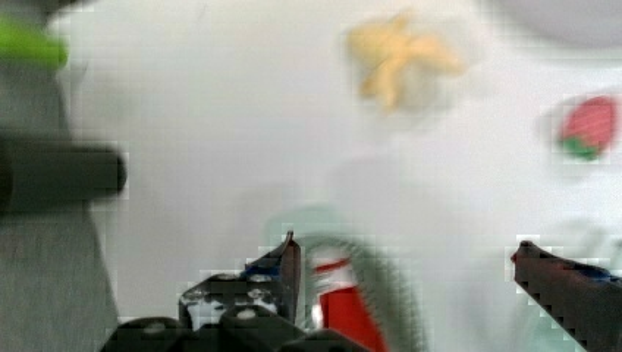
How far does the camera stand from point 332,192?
440 millimetres

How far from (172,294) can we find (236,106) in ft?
0.594

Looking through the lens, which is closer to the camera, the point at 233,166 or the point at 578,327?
the point at 578,327

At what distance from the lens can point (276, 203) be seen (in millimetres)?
431

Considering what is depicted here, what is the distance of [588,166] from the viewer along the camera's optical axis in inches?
16.99

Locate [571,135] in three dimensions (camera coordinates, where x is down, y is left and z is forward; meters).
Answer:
(-0.034, -0.240, 0.431)

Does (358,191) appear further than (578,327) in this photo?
Yes

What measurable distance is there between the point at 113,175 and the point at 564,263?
0.361m

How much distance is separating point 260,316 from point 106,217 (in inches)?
13.61

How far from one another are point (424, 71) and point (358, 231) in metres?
0.168

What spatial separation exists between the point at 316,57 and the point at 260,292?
13.83 inches

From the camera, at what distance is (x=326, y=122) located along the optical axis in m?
0.440

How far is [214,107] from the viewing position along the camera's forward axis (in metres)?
0.416

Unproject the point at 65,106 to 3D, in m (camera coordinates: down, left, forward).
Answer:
(-0.055, 0.215, 0.386)

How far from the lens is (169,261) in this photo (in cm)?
41.3

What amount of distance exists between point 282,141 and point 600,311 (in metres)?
0.336

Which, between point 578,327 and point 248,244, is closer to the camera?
point 578,327

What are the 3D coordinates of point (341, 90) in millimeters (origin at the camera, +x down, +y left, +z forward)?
(-79, -23, 442)

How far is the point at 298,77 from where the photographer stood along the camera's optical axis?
433 mm

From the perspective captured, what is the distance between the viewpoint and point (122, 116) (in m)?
0.399

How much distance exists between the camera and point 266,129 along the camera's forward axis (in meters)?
0.427
